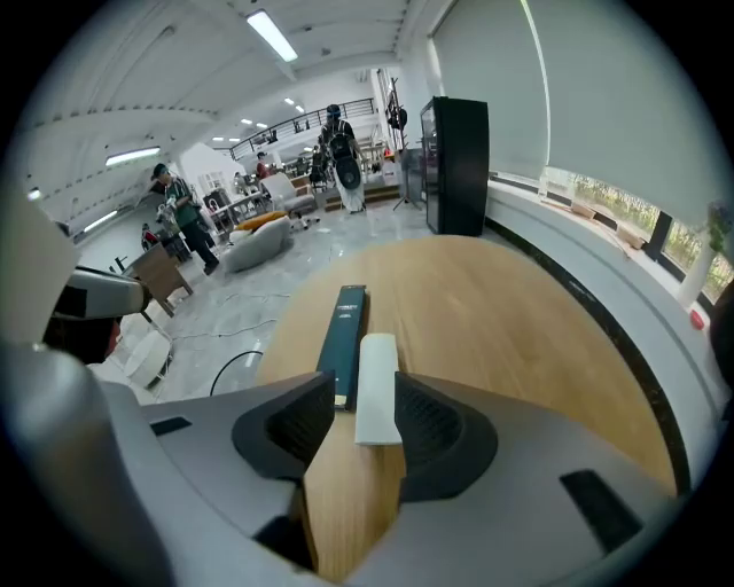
Find any worktop and give the pixel. Not visible? Then just say N/A.
x=494, y=310
Which is further off, the long dark blue box or point x=294, y=195? Not visible? Then just say N/A.
point x=294, y=195
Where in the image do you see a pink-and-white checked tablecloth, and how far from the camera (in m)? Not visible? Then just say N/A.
N/A
